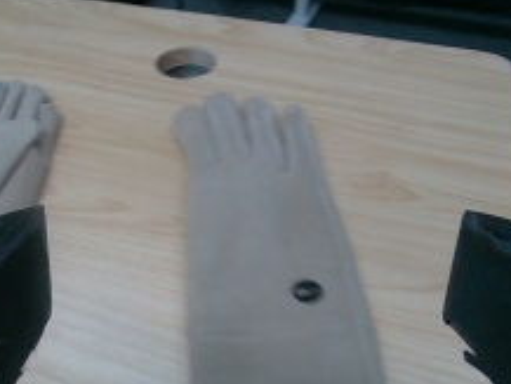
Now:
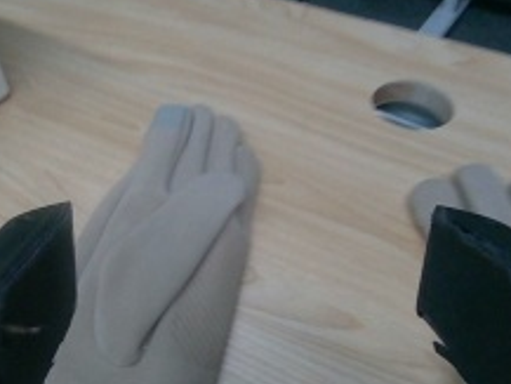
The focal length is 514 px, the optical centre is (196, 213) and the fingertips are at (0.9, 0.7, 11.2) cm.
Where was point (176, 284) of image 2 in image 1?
out of view
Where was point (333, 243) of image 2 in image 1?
[114, 160]
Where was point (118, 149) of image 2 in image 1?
out of view
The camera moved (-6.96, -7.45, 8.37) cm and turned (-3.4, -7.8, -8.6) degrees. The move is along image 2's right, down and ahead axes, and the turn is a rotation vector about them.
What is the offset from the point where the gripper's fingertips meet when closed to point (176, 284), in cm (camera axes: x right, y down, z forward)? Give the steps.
In image 1: out of view, so can't triangulate
Depth ~ 24.6 cm
Right of the camera = (x - centre x) * depth / focal length = (176 - 196) * 24.6 / 514 = -1.0 cm
Down from the camera = (y - centre y) * depth / focal length = (284 - 213) * 24.6 / 514 = 3.4 cm
Offset = (right, down, depth) - fingertips = (-1.0, 3.4, 24.6) - (0.9, 0.7, 11.2) = (-1.9, 2.7, 13.4) cm
If I closed now, would that point be between the fingertips? no
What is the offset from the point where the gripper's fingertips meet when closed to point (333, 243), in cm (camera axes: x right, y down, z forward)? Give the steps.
In image 1: (114, 160)
Lens distortion: small
Without the rotation = (114, 160) rotated by (3.4, 7.8, 8.6) degrees = (195, 123)
Shift in x = 195 - 333 = -138 px
Pixels from centre = 195 - 196 = -1 px
Depth = (focal length * move right - pixels from centre * move ahead) / shift = (514 * (-6.96) - (-1) * 8.37) / (-138) = (-3577.44 - (-8.37)) / (-138) = -3569.07 / (-138) = 25.9 cm
Right of the camera = (x - centre x) * depth / focal length = (333 - 196) * 25.9 / 514 = 6.9 cm
Down from the camera = (y - centre y) * depth / focal length = (243 - 213) * 25.9 / 514 = 1.5 cm
Offset = (right, down, depth) - fingertips = (6.9, 1.5, 25.9) - (0.9, 0.7, 11.2) = (6.0, 0.8, 14.7) cm
If I closed now, would that point be between the fingertips? no
